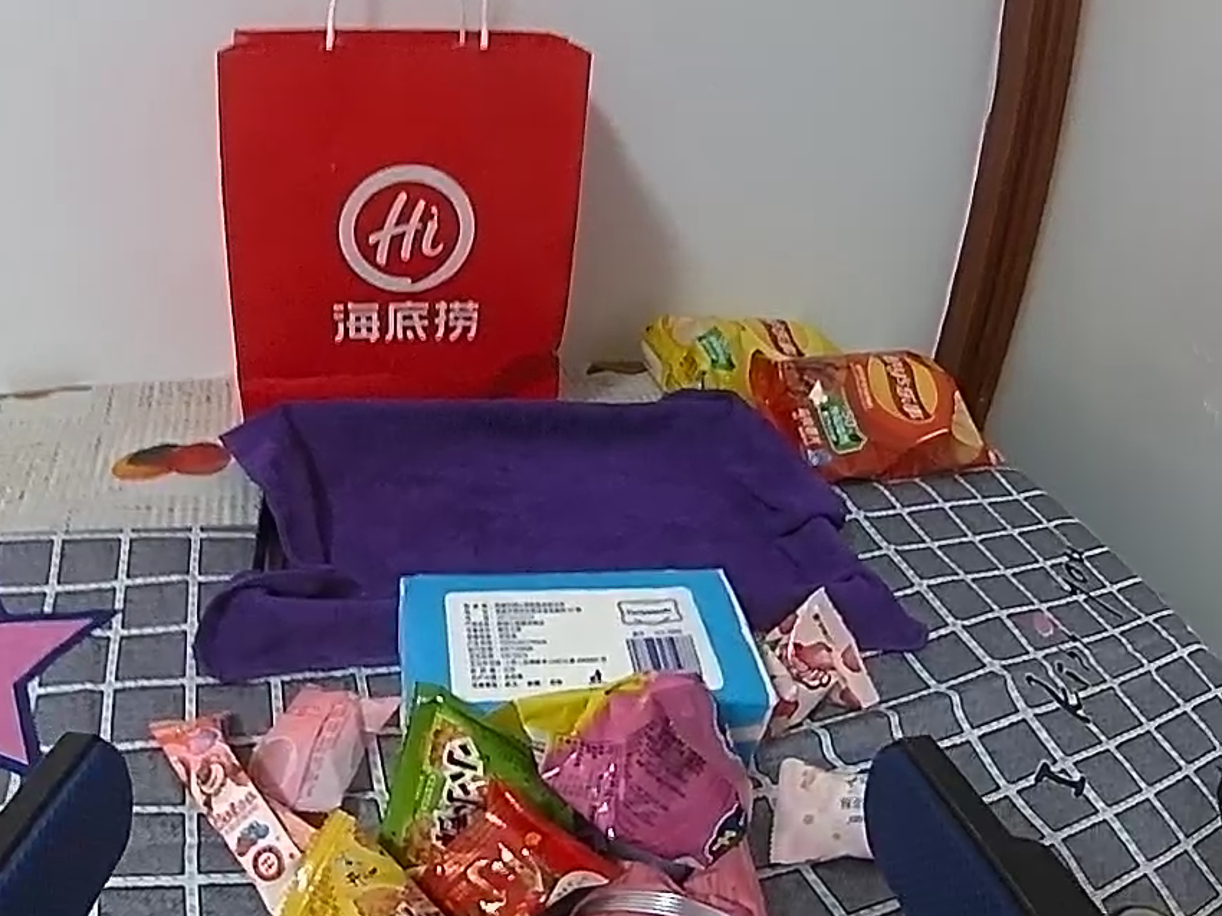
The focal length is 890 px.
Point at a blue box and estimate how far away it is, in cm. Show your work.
Location: (479, 636)
Endpoints: (399, 619), (763, 668)
Apparent span = √((763 - 399)² + (668 - 619)²) = 367 px
Actual span ≈ 16.1 cm
Depth = focal length × actual span / apparent span = 890 × 16.1 / 367 = 39.0 cm
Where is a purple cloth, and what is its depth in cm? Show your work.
Location: (374, 493)
Endpoints: (260, 541), (844, 515)
Apparent span = √((844 - 260)² + (541 - 515)²) = 585 px
Actual span ≈ 34.1 cm
Depth = focal length × actual span / apparent span = 890 × 34.1 / 585 = 51.9 cm
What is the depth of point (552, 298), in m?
0.583
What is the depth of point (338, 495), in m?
0.546
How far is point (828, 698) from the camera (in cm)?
41.6
